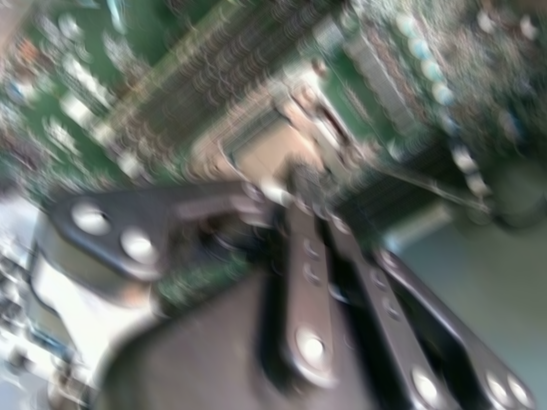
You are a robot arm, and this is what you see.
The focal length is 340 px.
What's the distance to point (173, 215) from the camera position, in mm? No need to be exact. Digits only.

84

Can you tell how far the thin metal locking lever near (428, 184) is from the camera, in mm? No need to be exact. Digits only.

203

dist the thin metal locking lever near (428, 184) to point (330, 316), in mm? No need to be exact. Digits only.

158

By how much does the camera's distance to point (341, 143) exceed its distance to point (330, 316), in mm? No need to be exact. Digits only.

122

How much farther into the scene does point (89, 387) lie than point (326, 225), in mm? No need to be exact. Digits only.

120

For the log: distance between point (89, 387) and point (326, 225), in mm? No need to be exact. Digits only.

231

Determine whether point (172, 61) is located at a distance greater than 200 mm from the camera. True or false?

false

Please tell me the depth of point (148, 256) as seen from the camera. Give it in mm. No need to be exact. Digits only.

69

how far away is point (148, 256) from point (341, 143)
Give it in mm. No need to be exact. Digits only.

149

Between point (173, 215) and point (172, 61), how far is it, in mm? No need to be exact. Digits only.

88

